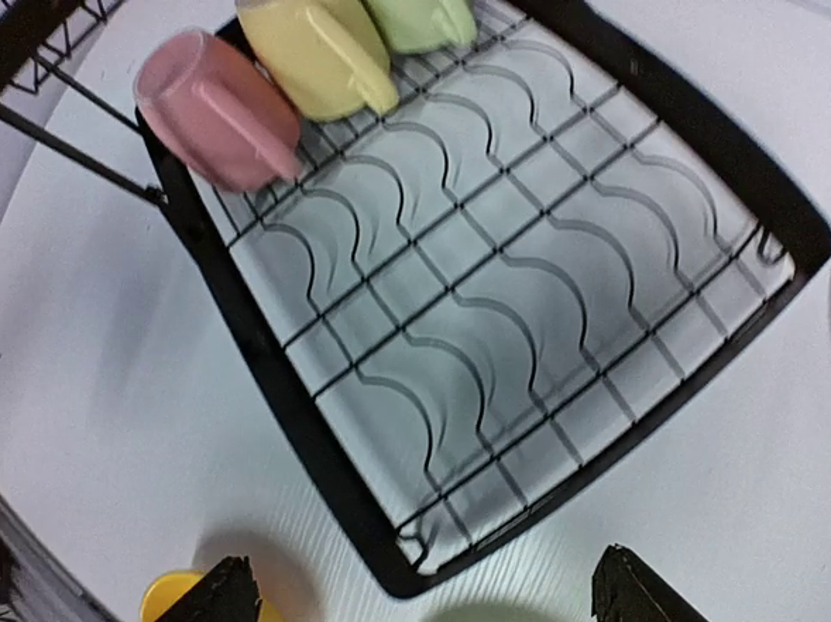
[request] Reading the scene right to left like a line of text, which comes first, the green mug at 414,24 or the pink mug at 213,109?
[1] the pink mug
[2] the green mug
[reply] 2
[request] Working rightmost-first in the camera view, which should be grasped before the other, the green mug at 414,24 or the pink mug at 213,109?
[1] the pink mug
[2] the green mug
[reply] 2
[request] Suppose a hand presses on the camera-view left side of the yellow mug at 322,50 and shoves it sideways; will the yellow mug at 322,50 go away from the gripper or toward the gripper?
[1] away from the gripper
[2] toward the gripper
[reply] 2
